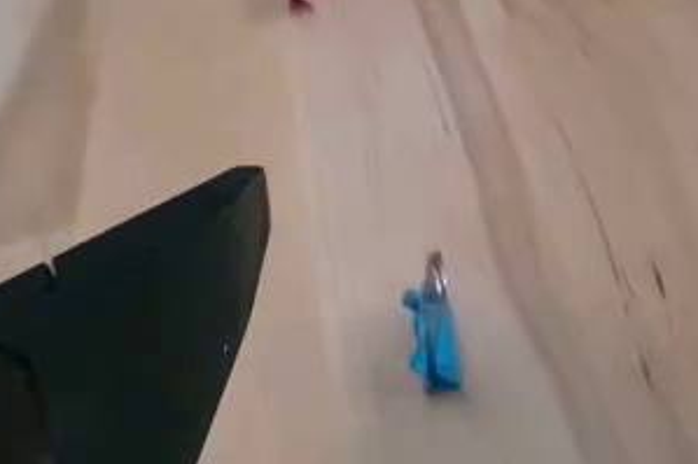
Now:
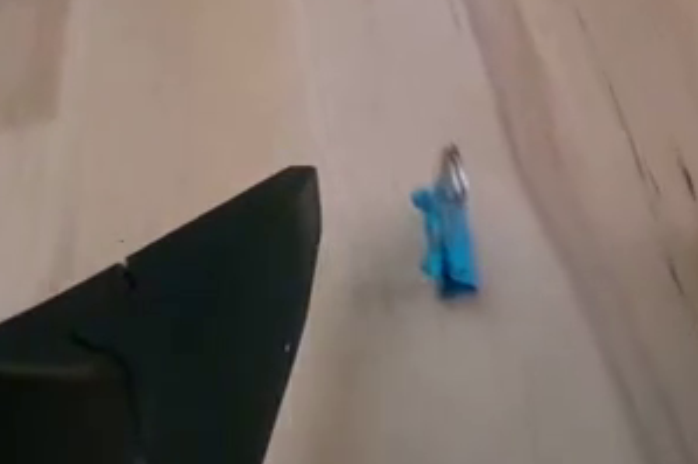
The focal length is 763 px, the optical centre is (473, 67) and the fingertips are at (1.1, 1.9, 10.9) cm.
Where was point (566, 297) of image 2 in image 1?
[544, 393]
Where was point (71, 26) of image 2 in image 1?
[91, 138]
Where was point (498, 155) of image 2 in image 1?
[484, 260]
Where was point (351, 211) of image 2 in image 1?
[349, 317]
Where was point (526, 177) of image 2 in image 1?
[508, 280]
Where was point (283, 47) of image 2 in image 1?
[287, 160]
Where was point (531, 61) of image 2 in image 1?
[515, 170]
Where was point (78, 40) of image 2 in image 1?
[97, 151]
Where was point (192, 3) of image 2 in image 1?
[204, 117]
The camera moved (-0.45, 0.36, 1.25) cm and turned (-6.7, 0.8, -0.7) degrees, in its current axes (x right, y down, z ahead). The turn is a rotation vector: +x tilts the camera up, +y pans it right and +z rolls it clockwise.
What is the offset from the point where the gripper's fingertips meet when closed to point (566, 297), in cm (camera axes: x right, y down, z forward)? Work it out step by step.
Match in image 1: (544, 393)
Lens distortion: small
Without the rotation = (544, 393) rotated by (6.7, -0.8, 0.7) degrees = (527, 292)
Parallax in x = 527 - 566 = -39 px
Pixels from centre = 527 - 473 = 54 px
Depth = (focal length · move right - pixels from centre · move ahead) / parallax = (763 · (-0.45) - 54 · 1.25) / (-39) = (-343.35 - 67.5) / (-39) = -410.85 / (-39) = 10.5 cm
Right of the camera = (x - centre x) · depth / focal length = (566 - 473) · 10.5 / 763 = 1.3 cm
Down from the camera = (y - centre y) · depth / focal length = (297 - 67) · 10.5 / 763 = 3.2 cm
Offset = (right, down, depth) - fingertips = (1.3, 3.2, 10.5) - (1.1, 1.9, 10.9) = (0.2, 1.3, -0.4) cm
Between the fingers? maybe
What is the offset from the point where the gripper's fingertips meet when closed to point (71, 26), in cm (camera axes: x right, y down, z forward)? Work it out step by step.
Match in image 1: (91, 138)
Lens distortion: small
Without the rotation = (91, 138) rotated by (6.7, -0.8, 0.7) degrees = (79, 44)
Parallax in y = 44 - 26 = 18 px
Pixels from centre = 44 - 67 = -23 px
Depth = (focal length · move down - pixels from centre · move ahead) / parallax = (763 · 0.36 - (-23) · 1.25) / 18 = (274.68 - (-28.75)) / 18 = 303.43 / 18 = 16.9 cm
Right of the camera = (x - centre x) · depth / focal length = (71 - 473) · 16.9 / 763 = -8.9 cm
Down from the camera = (y - centre y) · depth / focal length = (26 - 67) · 16.9 / 763 = -0.9 cm
Offset = (right, down, depth) - fingertips = (-8.9, -0.9, 16.9) - (1.1, 1.9, 10.9) = (-10.0, -2.8, 6.0) cm
Between the fingers? no
